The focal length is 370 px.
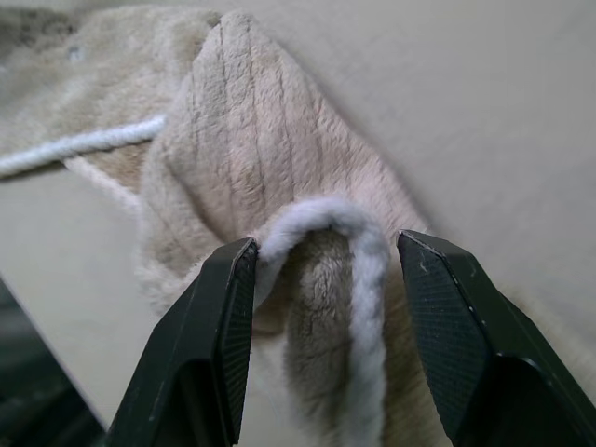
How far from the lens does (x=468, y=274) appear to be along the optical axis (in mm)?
73

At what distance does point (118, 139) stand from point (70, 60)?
0.329ft

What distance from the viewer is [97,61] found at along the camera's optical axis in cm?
23.9

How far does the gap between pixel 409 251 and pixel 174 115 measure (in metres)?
0.094

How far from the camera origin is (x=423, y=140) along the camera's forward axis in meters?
0.177

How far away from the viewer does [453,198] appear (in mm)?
160

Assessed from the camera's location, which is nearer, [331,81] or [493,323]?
[493,323]

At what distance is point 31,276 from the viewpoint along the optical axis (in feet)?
0.577

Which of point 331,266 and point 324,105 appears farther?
point 324,105

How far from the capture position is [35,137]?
0.214 m

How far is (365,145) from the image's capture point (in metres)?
0.140

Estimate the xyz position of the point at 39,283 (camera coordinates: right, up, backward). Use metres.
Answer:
(-0.122, -0.029, -0.173)

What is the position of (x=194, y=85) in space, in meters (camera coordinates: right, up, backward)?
(-0.038, 0.052, -0.138)

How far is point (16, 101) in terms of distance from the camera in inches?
9.22

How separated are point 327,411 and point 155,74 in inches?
8.27

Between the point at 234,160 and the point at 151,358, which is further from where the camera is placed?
the point at 234,160

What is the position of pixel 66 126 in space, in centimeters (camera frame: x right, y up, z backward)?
(-13.4, 5.7, -21.2)

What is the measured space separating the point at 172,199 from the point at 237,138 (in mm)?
31

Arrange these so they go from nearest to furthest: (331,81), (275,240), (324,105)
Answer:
1. (275,240)
2. (324,105)
3. (331,81)

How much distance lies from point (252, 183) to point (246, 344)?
0.199 ft

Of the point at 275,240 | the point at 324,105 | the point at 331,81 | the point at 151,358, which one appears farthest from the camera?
the point at 331,81

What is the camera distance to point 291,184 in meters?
0.127
